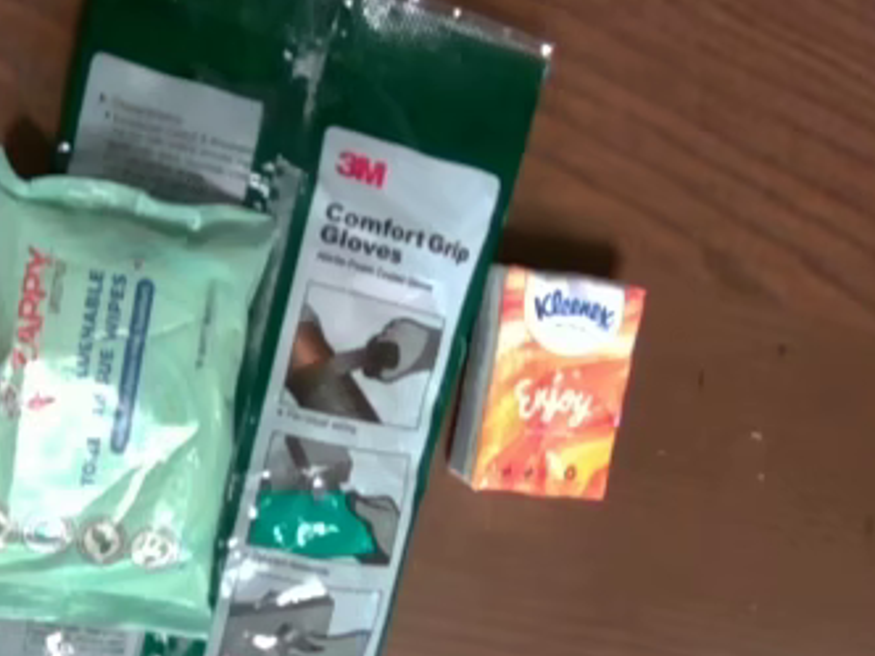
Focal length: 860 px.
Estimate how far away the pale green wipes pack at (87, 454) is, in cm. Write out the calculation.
Actual size ≈ 12.5 cm
Edges: (58, 621), (134, 190)
Size in the image = √((134 - 58)² + (621 - 190)²) = 438 px
Depth = focal length × actual size / size in the image = 860 × 12.5 / 438 = 24.5 cm
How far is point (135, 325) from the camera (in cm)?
23.0
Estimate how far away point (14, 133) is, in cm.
24.3
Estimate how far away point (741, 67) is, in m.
0.303
